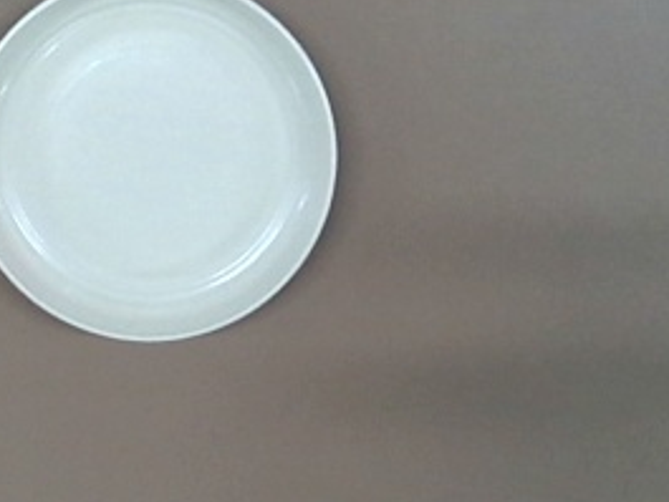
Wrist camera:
Prompt: distance from camera to the surface at (157, 122), in cm? A rough figure will do.
Response: 52

Prompt: depth of the surface at (41, 251)
Report lengths in cm. A rough figure will do.
Response: 52

Prompt: How far does the surface at (185, 192) sit from the surface at (41, 251), in cm? A rough figure will do.
Response: 9

Prompt: Is the surface at (193, 172) less than 100cm from the camera? Return a boolean.
Response: True

